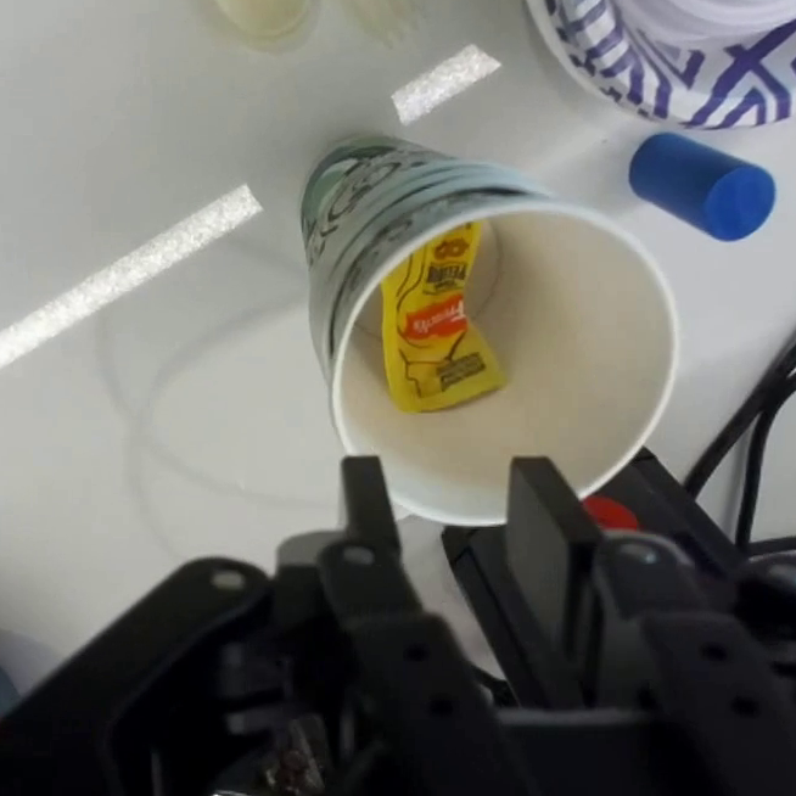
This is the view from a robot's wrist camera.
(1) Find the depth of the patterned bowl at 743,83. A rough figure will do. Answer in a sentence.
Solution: The camera sees the patterned bowl at 743,83 at a depth of 310 mm.
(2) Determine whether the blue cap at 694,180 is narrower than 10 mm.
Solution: No.
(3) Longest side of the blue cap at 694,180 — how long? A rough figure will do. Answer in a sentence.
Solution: The maximum extent of the blue cap at 694,180 is roughly 61 mm.
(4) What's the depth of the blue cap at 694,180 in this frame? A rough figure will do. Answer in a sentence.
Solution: The camera's distance to the blue cap at 694,180 comes out to 343 mm.
